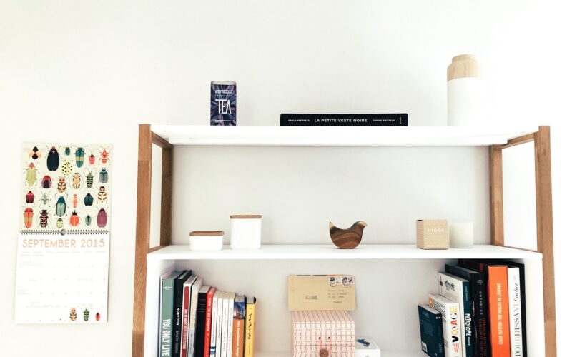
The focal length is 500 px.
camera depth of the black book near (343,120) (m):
1.5
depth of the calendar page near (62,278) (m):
1.6
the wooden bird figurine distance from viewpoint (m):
1.5
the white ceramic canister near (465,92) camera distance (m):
1.5
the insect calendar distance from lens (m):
1.7
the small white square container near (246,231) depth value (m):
1.5
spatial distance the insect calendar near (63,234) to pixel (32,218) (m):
0.1
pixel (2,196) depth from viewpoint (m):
1.7
